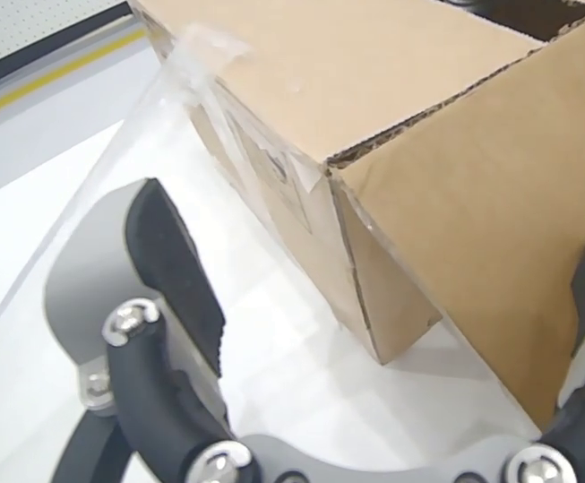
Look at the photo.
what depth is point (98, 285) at About 3.5 inches.
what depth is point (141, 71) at About 75.8 inches.
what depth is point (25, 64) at About 82.3 inches.
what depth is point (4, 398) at About 12.4 inches.
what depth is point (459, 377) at About 9.4 inches.
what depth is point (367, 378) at About 10.0 inches.
